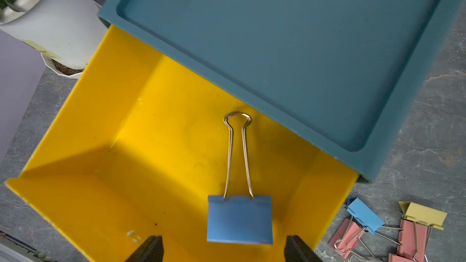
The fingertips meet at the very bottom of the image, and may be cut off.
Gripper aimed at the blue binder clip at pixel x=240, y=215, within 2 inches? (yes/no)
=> Yes
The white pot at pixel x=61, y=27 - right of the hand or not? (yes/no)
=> No
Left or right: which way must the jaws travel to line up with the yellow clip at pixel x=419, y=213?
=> Right
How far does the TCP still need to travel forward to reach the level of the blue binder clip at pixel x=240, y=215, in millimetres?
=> 38 millimetres
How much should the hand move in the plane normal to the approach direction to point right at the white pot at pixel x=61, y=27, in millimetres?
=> 257 millimetres left and 127 millimetres up
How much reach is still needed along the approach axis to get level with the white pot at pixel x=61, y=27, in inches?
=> 10.2 inches
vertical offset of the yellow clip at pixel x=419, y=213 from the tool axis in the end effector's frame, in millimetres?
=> 112 millimetres down
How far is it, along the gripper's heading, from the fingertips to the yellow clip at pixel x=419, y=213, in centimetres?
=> 13.4 centimetres
